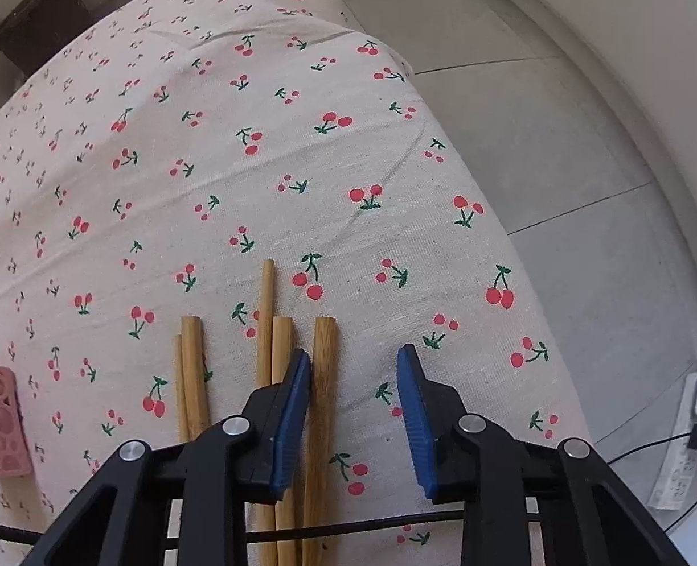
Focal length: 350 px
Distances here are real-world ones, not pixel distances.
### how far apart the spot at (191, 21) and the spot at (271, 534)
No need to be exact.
Just about 303 millimeters.

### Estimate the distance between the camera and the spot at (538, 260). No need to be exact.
393 millimeters or so.

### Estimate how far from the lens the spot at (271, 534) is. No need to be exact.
Looks like 100 millimeters.

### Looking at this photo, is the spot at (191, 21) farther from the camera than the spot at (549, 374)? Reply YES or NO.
YES

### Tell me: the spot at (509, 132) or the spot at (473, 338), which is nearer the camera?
Looks like the spot at (473, 338).

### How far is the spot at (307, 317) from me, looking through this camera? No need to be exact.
132 millimeters from the camera.

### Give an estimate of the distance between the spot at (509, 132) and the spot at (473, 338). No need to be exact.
About 439 millimeters, straight-line.

